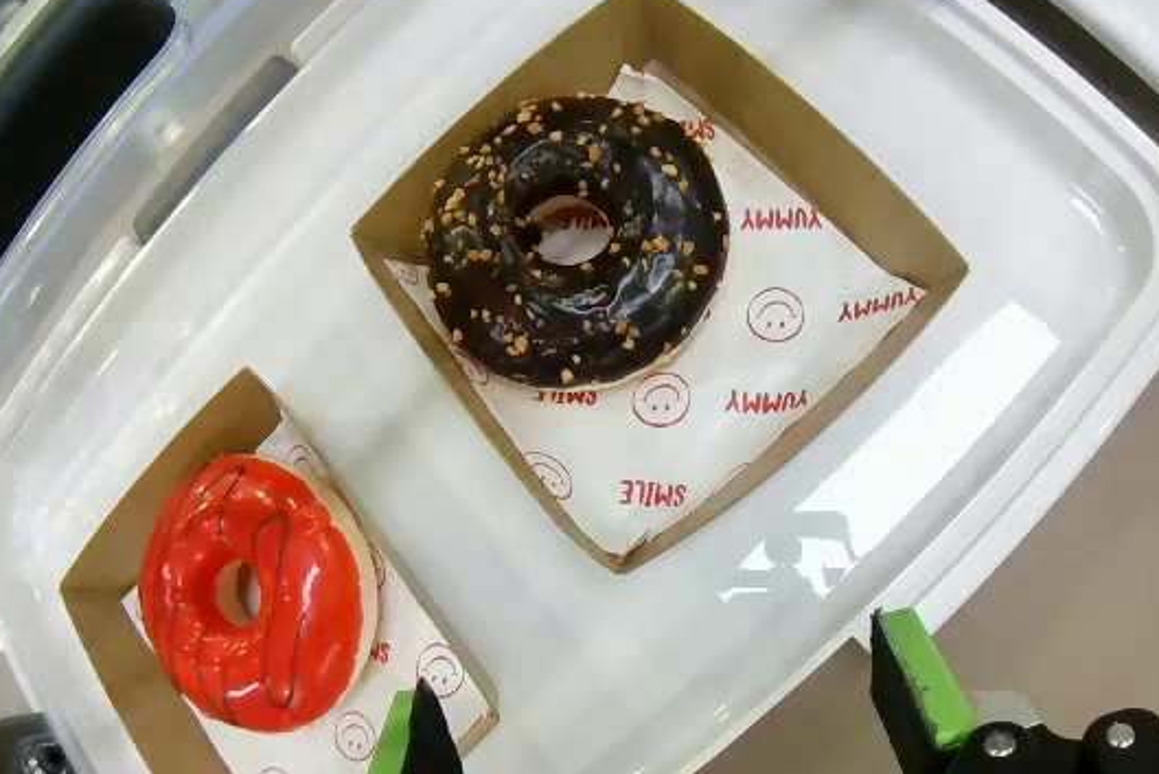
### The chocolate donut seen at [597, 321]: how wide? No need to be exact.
89 mm

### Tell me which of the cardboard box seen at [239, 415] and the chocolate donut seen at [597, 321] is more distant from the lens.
The cardboard box

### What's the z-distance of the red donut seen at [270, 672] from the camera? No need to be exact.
231 mm

